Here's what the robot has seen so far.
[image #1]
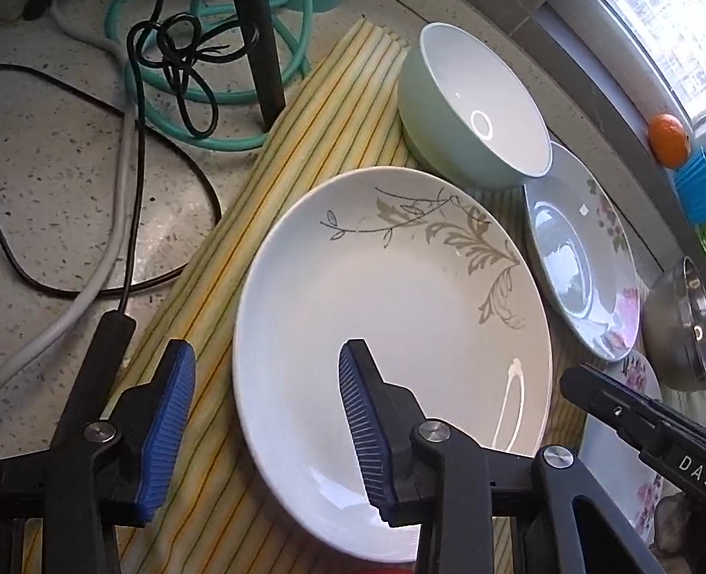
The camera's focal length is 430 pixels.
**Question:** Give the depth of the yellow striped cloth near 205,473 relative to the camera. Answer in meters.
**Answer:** 0.149

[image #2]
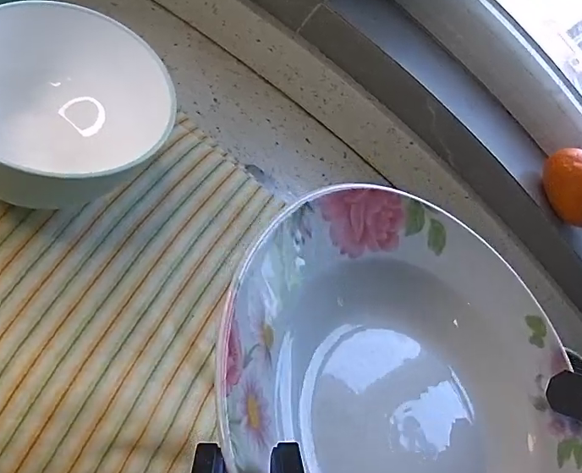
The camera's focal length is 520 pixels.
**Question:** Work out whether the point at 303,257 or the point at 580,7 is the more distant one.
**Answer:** point at 580,7

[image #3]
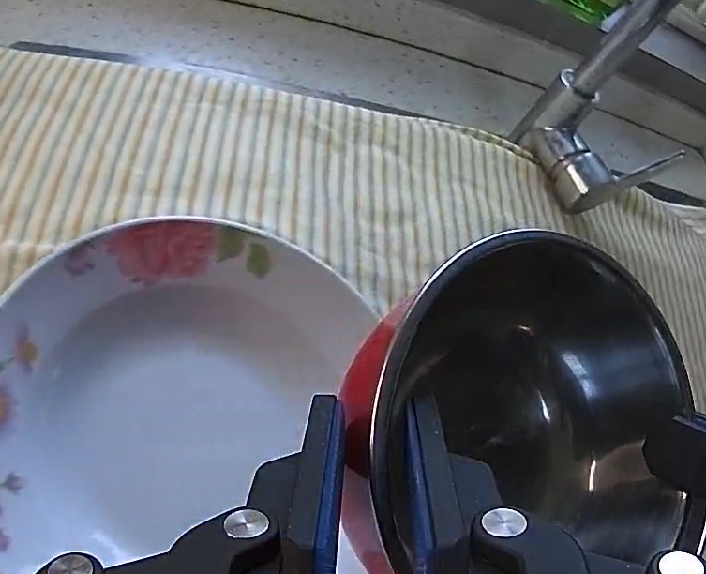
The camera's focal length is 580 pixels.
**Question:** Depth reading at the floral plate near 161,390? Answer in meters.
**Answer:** 0.225

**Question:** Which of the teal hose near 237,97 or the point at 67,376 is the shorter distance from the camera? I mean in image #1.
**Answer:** point at 67,376

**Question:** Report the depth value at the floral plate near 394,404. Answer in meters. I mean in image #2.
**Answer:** 0.186

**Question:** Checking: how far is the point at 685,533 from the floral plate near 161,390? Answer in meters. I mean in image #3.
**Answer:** 0.197

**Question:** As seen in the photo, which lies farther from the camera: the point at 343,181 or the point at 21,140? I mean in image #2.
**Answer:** point at 343,181

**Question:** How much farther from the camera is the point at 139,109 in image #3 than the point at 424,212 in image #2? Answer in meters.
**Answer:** 0.111

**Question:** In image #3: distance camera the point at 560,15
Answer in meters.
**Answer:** 0.482

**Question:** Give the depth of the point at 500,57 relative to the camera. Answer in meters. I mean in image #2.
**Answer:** 0.467

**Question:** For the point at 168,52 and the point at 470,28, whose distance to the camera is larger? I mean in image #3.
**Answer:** point at 470,28

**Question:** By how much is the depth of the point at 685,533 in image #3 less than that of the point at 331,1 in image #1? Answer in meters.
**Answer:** 0.169

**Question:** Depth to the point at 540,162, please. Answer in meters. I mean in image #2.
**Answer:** 0.483

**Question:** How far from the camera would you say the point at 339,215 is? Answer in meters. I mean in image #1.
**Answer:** 0.192

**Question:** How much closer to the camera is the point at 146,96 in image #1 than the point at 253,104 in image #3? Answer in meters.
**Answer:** 0.146

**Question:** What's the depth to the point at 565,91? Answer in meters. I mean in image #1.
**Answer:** 0.424

